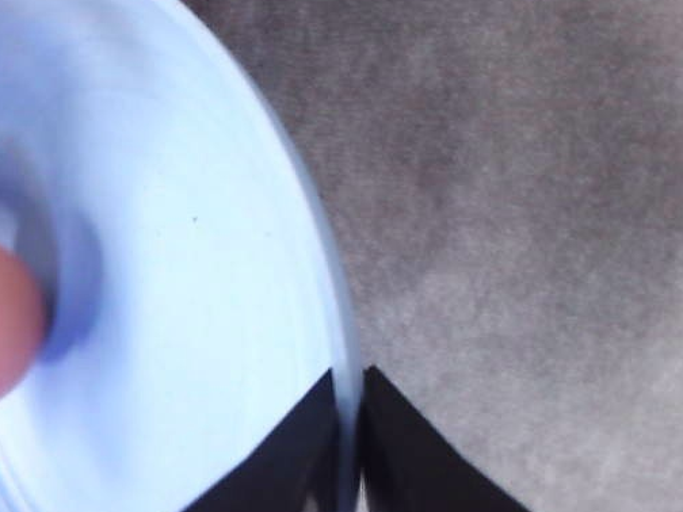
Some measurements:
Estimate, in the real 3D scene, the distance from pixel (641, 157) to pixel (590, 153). Around 0.6 inches, point to point.
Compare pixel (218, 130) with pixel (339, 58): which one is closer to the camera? Should be pixel (218, 130).
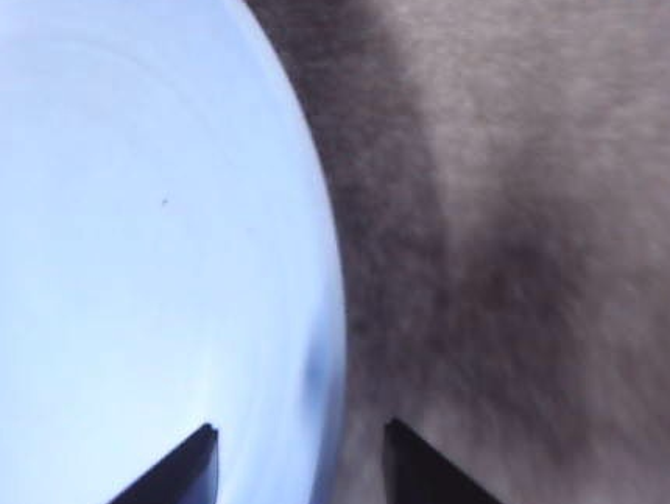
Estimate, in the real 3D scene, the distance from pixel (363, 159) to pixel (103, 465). Around 3.8 inches, point to point.
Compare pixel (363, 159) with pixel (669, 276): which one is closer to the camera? Should be pixel (669, 276).
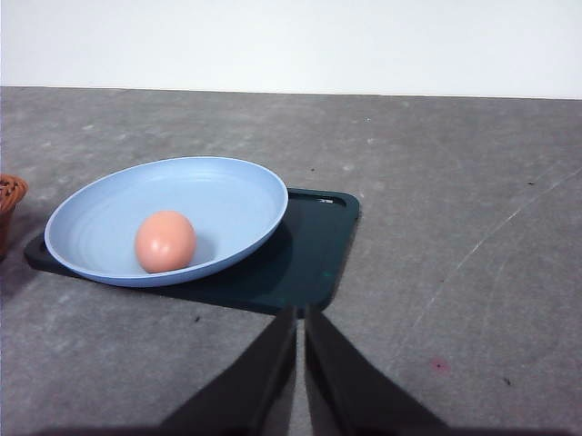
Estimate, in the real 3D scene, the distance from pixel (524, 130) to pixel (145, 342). Around 20.4 inches, point to point.
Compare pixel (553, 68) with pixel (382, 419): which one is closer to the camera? Should be pixel (382, 419).
